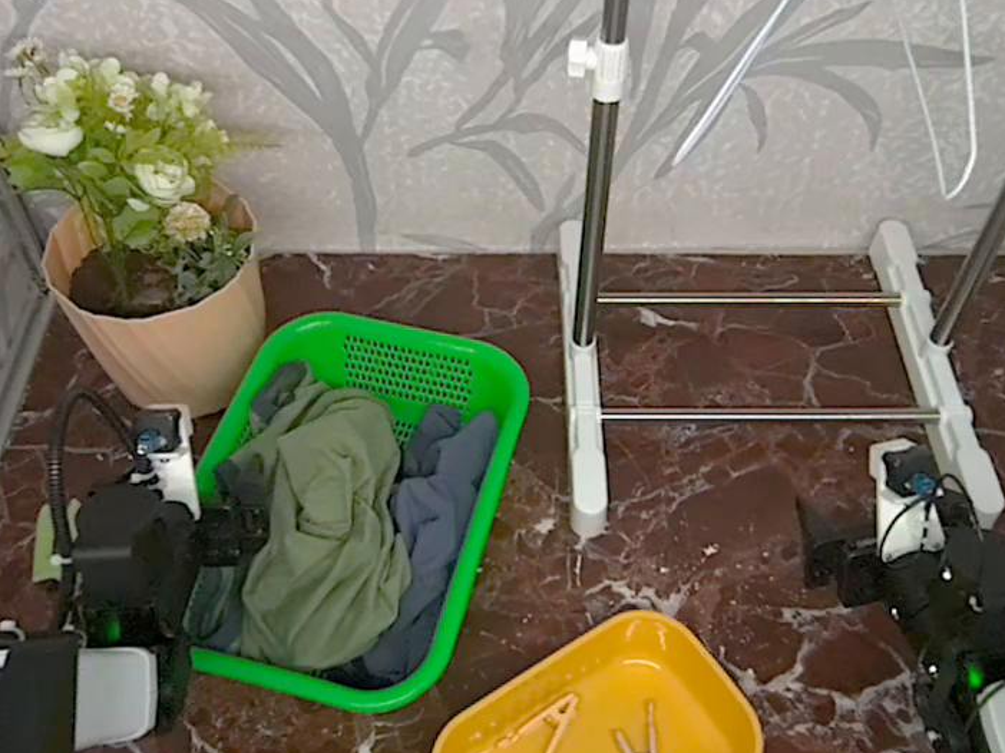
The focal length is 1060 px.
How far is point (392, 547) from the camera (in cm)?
88.2
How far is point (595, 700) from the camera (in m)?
0.892
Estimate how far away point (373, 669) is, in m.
0.898
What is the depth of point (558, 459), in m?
1.053
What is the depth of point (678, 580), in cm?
97.1
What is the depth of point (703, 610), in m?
0.956
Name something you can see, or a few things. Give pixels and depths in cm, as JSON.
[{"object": "yellow plastic tray", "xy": [599, 747], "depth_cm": 86.4}, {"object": "white flower plant pot", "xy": [152, 244], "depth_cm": 99.5}]
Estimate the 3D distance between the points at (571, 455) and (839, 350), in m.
0.342
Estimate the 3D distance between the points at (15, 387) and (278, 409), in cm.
37.7
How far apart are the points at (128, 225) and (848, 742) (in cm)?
77.3
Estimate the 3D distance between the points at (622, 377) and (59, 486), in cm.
60.8
